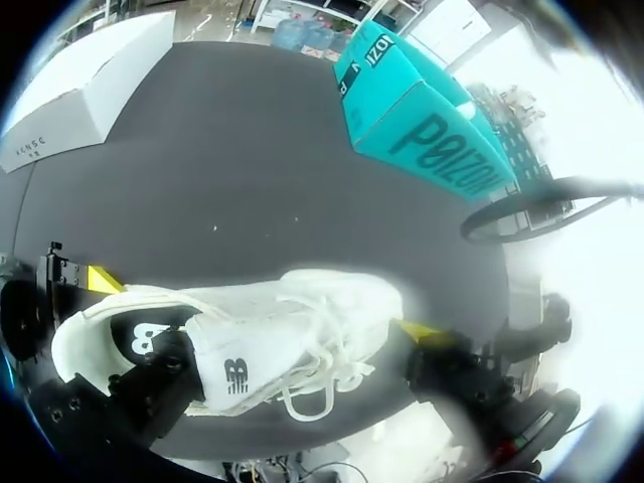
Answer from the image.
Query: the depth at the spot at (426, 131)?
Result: From where the picture was taken, the spot at (426, 131) is about 0.243 m away.
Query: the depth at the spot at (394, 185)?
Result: From where the picture was taken, the spot at (394, 185) is about 0.320 m away.
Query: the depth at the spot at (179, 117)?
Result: From where the picture was taken, the spot at (179, 117) is about 0.202 m away.
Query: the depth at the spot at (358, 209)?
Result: From where the picture was taken, the spot at (358, 209) is about 0.274 m away.
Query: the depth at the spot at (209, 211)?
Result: From where the picture was taken, the spot at (209, 211) is about 0.197 m away.
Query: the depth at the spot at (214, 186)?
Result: From where the picture was taken, the spot at (214, 186) is about 0.205 m away.
